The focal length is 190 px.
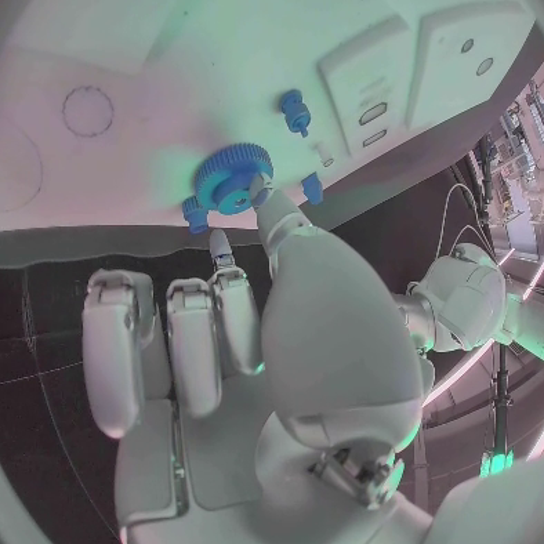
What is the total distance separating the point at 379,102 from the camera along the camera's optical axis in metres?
0.096

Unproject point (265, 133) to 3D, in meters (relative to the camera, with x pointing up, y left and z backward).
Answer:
(0.072, 0.004, -0.108)

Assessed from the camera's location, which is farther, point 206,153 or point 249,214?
point 249,214

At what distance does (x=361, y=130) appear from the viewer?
12.3cm

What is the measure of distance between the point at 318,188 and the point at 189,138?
13.7 centimetres

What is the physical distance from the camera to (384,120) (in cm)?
11.7

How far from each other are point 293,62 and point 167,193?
4.27 inches

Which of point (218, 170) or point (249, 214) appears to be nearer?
point (218, 170)

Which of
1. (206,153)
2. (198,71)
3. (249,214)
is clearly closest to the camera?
(198,71)

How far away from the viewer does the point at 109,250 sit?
14.9cm

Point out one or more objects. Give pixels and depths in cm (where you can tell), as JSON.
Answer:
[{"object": "gear", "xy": [234, 181], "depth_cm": 11.7}, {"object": "board", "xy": [130, 53]}]

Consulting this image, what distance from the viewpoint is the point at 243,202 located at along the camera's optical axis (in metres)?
0.140

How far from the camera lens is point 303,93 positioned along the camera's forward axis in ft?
0.282

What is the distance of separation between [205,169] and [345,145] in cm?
12.8

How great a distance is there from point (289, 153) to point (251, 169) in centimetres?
4.0

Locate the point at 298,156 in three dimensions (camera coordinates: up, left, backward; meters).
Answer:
(0.080, -0.023, -0.148)

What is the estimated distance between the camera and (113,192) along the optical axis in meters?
0.090

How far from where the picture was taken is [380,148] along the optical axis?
0.174 meters
